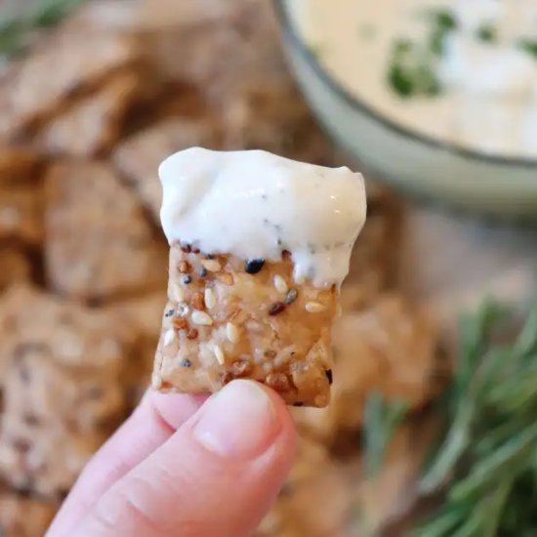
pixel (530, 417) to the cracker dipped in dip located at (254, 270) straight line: 101 millimetres
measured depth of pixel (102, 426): 289 millimetres
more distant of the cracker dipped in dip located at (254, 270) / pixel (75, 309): Pixel (75, 309)
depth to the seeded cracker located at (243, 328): 205 millimetres
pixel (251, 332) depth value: 206 millimetres
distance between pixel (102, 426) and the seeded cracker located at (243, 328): 92 millimetres
